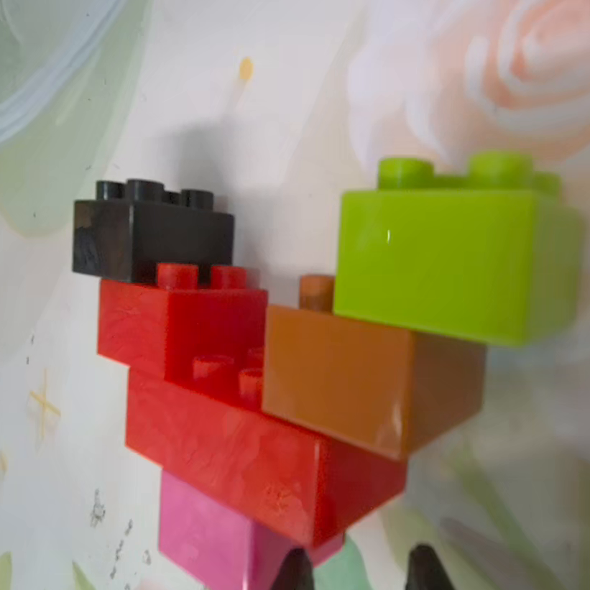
<question>Suppose the pink brick at (234, 545) and the orange-brown brick at (382, 386) switched positions. On which side of the orange-brown brick at (382, 386) would the pink brick at (234, 545) then be, left or right?</question>
<answer>right</answer>
<question>If the black lego brick at (143, 225) were pushed a little toward the right edge of the frame, would it get farther from the centre?</question>
<answer>no</answer>
<question>In this photo, which way should my eyes move to go from the black lego brick at (143, 225) to the orange-brown brick at (382, 386), left or right?</question>
<answer>right</answer>
<question>Ranked by vertical place in the image, with rank 1 nearest the top edge, which of the pink brick at (234, 545) or the black lego brick at (143, 225) has the higher-numbered rank?</question>
<answer>the pink brick</answer>
<question>Sliding a ruler held flat across the picture from its bottom edge upward, which of the black lego brick at (143, 225) or the orange-brown brick at (382, 386) does the ruler reach first?</question>
<answer>the orange-brown brick</answer>
